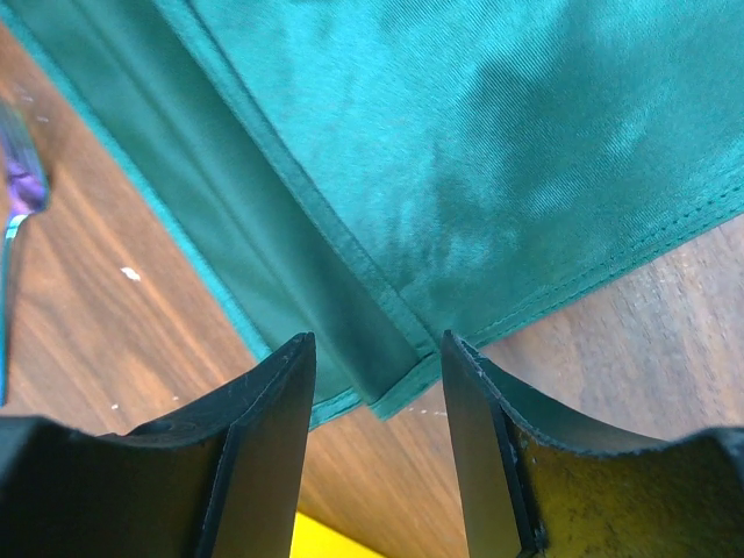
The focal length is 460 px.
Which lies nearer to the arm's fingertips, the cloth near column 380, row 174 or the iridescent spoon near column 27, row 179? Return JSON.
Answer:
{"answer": "cloth"}
